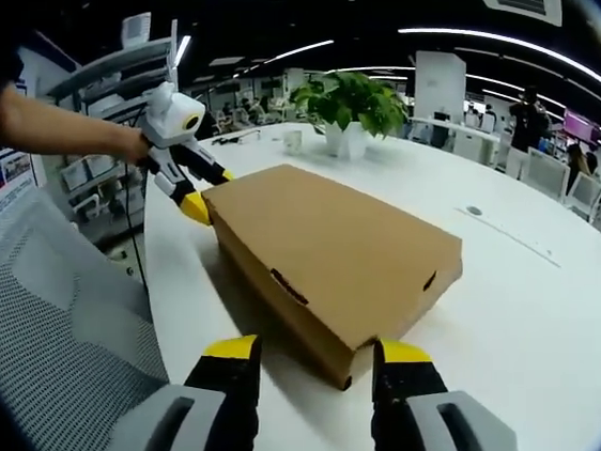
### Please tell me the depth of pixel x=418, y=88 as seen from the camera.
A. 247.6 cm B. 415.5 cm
B

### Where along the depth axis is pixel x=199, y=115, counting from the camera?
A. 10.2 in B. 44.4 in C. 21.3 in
A

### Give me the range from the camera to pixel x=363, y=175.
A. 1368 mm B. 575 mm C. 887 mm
B

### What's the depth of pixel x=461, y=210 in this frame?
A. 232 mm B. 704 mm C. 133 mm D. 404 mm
D

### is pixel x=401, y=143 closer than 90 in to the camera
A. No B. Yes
B

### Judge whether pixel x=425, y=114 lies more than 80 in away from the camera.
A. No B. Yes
B

